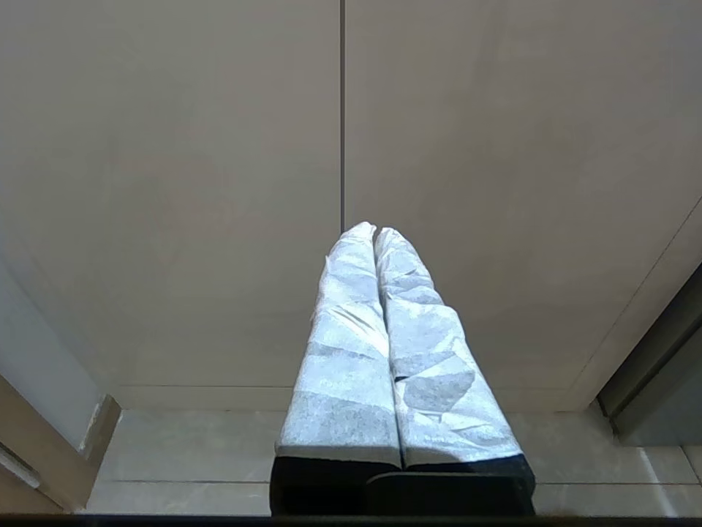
The distance from the camera to the spot at pixel column 4, row 248 is 631 millimeters.
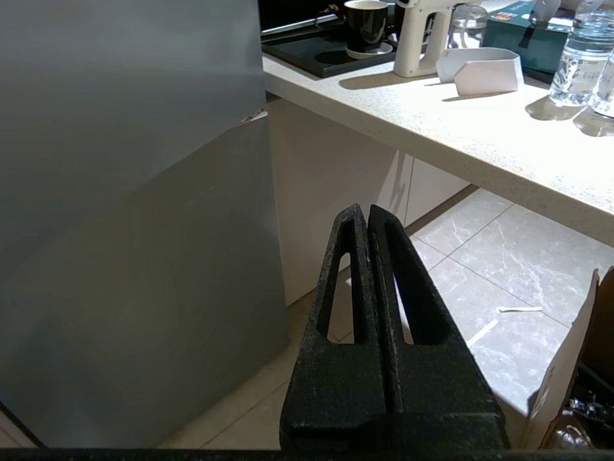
The distance from the camera to the spot at pixel column 458, row 301 is 1301 millimeters.
